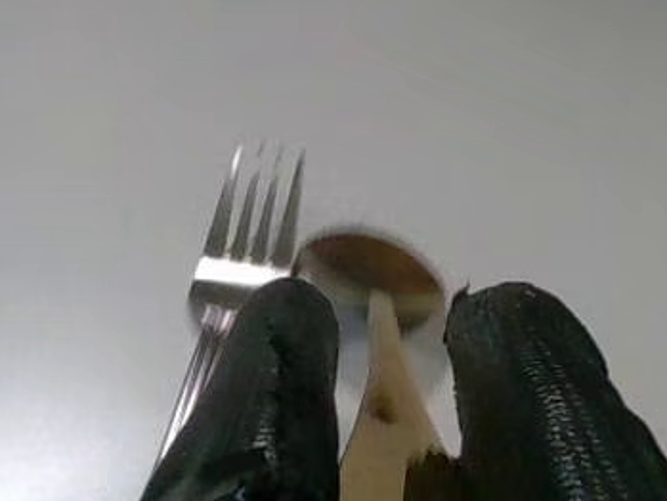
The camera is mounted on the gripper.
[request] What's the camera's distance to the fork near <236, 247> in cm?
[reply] Approximately 20.8cm.
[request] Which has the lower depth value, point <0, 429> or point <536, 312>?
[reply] Point <536, 312>.
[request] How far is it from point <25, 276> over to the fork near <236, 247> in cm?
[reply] Approximately 5.3cm.
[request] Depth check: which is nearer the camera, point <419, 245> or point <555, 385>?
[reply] Point <555, 385>.
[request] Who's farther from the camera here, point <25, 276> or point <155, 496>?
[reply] Point <25, 276>.
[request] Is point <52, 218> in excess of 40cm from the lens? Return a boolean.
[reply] False
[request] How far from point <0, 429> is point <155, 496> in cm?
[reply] Approximately 10.4cm.
